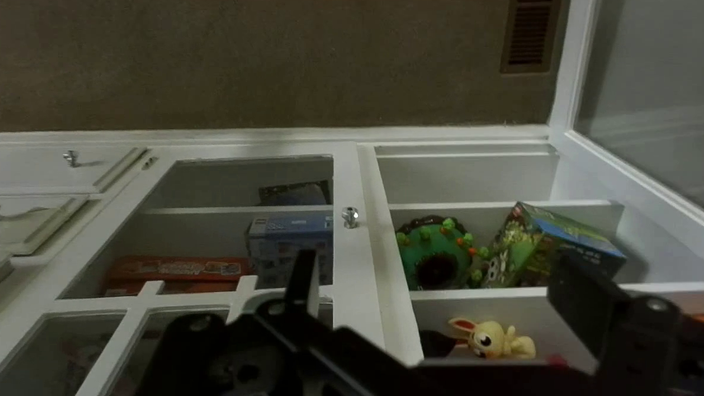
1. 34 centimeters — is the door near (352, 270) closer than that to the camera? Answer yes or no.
no
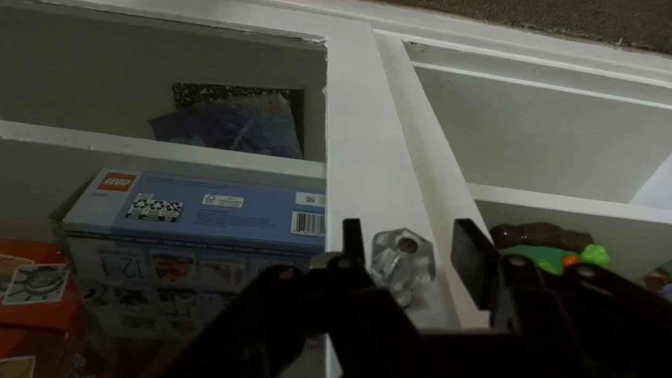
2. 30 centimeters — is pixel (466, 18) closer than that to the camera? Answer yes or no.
no
